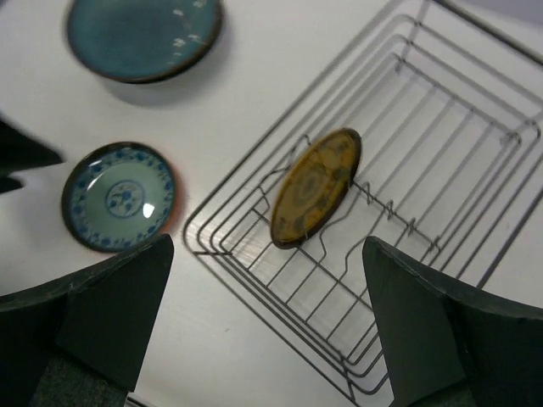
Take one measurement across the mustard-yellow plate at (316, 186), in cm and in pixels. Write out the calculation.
Actual size: about 14.7 cm
Edge pixels: (274, 243), (355, 131)
Size in the image = sqrt((355 - 274)^2 + (243 - 131)^2) = 138 px
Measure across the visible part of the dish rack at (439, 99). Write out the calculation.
Actual size: about 34.0 cm
Edge pixels: (299, 98), (493, 271)
Size in the image = sqrt((493 - 299)^2 + (271 - 98)^2) = 260 px
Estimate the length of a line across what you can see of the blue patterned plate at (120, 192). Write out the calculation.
Actual size: about 14.8 cm
Edge pixels: (66, 225), (169, 167)
Size in the image = sqrt((169 - 66)^2 + (225 - 167)^2) = 118 px
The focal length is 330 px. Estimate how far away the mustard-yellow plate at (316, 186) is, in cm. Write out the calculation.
Depth = focal length * actual size / size in the image = 330 * 14.7 / 138 = 35.2 cm
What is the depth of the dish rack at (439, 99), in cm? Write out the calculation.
Depth = focal length * actual size / size in the image = 330 * 34.0 / 260 = 43.2 cm
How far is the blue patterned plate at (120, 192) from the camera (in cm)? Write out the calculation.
Depth = focal length * actual size / size in the image = 330 * 14.8 / 118 = 41.4 cm
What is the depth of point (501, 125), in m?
0.458
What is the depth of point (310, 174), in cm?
35.3
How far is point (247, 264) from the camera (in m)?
0.416
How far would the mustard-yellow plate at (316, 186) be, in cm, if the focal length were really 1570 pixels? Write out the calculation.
Depth = focal length * actual size / size in the image = 1570 * 14.7 / 138 = 167.2 cm
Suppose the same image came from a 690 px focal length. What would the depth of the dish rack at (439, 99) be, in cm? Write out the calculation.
Depth = focal length * actual size / size in the image = 690 * 34.0 / 260 = 90.2 cm
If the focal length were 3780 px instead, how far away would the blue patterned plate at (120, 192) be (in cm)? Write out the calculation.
Depth = focal length * actual size / size in the image = 3780 * 14.8 / 118 = 474.1 cm
